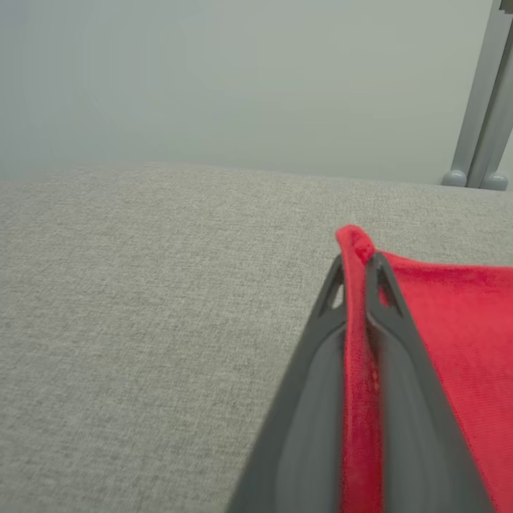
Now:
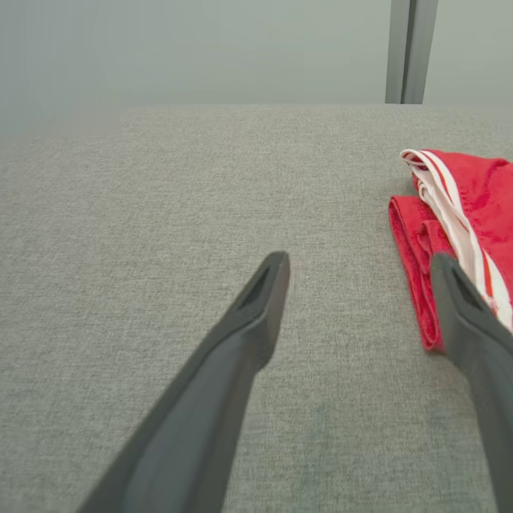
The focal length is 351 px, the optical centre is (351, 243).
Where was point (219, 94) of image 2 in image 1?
[255, 130]
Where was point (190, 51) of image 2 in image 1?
[225, 77]
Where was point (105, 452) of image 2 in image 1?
out of view
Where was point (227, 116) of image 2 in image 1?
[257, 214]
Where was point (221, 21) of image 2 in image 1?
[267, 44]
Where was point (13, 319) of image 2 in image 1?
out of view
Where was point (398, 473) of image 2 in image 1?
out of view
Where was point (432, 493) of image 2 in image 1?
out of view
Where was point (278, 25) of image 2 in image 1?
[338, 55]
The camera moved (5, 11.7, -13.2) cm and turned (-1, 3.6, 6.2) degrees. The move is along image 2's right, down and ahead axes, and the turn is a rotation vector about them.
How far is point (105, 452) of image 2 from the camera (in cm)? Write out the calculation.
Match in image 1: out of view, so can't triangulate
Estimated depth ~ 13.5 cm
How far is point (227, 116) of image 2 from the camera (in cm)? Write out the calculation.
Match in image 1: (257, 214)
Lens distortion: small
Corrected for the turn = (257, 214) rotated by (1, -3.6, -6.2) degrees = (230, 219)
Disparity in y = 219 - 116 = 103 px
Pixels from centre = 219 - 243 = -24 px
Depth = (focal length * move down - pixels from centre * move ahead) / disparity = (351 * 11.7 - (-24) * (-13.2)) / 103 = (4106.7 - 316.8) / 103 = 3789.9 / 103 = 36.8 cm
